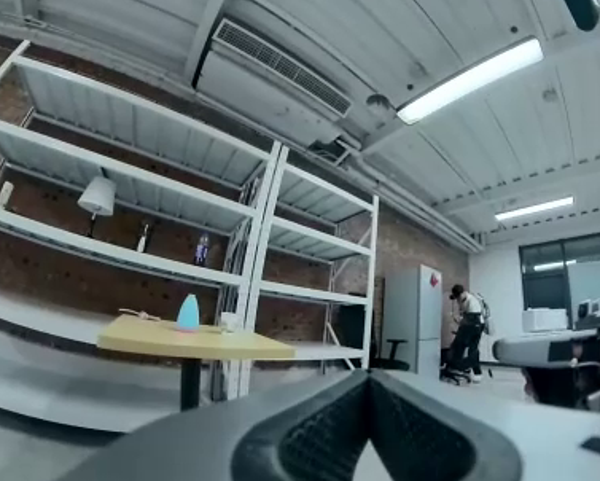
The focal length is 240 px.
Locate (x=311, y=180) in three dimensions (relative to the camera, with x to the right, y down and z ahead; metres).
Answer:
(0.074, -0.449, 1.811)

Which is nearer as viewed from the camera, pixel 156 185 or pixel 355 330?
pixel 156 185

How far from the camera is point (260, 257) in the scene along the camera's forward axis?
1502 mm

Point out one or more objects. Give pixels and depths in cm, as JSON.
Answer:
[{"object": "container", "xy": [187, 312], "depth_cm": 89.9}]

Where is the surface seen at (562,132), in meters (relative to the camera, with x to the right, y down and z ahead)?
(2.732, -1.278, 1.495)

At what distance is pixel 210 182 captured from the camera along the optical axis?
2068 mm

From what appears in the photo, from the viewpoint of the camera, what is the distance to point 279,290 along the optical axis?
1521mm

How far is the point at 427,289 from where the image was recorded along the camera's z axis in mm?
2415

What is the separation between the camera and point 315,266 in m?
2.461

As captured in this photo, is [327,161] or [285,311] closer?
[285,311]

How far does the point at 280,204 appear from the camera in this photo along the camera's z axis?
2.329m

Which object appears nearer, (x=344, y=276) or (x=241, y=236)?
(x=241, y=236)

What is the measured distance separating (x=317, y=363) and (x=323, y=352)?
0.706 meters

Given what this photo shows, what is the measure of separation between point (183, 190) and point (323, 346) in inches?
59.84

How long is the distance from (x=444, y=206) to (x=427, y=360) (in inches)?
99.22

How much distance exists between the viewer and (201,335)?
34.19 inches

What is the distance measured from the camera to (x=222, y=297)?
1.880 m
